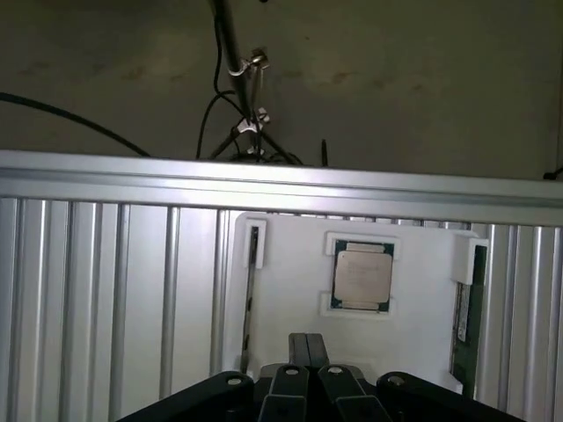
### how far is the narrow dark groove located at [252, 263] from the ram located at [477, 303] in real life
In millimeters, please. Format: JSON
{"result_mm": 167}

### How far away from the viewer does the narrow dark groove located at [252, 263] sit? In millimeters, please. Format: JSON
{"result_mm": 257}

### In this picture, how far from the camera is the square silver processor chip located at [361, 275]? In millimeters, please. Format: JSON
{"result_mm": 260}

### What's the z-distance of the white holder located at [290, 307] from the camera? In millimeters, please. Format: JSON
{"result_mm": 271}

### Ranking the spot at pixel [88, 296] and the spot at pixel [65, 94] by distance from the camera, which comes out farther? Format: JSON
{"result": "spot at pixel [65, 94]"}

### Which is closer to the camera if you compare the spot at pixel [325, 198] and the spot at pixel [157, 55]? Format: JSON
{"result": "spot at pixel [325, 198]"}

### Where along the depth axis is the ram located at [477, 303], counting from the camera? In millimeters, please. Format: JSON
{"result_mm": 252}

